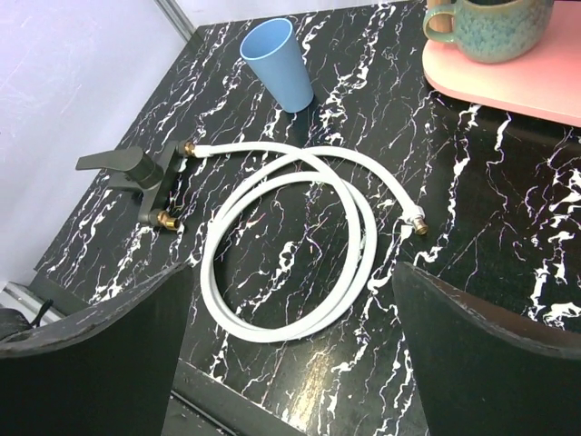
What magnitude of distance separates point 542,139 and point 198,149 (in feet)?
1.71

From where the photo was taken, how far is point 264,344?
0.44 m

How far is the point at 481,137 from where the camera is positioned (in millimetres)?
454

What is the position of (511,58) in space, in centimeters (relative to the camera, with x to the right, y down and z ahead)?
(27.3, -20.5, 44.2)

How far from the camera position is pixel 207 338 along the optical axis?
478mm

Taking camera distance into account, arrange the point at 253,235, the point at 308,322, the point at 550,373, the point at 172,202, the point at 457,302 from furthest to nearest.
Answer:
1. the point at 172,202
2. the point at 253,235
3. the point at 308,322
4. the point at 457,302
5. the point at 550,373

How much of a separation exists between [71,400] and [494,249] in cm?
41.1

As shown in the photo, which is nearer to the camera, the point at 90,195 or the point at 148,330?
the point at 148,330

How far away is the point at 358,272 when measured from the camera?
42.2 cm

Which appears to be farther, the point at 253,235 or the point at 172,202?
the point at 172,202

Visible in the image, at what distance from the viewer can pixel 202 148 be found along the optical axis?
0.64 meters

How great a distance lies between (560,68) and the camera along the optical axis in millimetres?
421

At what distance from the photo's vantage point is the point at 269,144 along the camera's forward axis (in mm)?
576

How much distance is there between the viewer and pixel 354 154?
508mm

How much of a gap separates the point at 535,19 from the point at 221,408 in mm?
585

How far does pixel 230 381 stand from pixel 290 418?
0.299ft

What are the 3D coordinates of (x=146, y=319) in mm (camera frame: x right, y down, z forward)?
(-44, 29, 107)

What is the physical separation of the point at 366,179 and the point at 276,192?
139 mm

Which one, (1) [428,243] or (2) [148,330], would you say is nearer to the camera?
(2) [148,330]

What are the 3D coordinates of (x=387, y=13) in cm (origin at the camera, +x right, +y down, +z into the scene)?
(17.0, -38.1, 64.4)

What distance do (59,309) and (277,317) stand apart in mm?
434

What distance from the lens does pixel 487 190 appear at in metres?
0.42

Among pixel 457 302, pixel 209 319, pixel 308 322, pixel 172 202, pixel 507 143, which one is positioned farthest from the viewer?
pixel 172 202
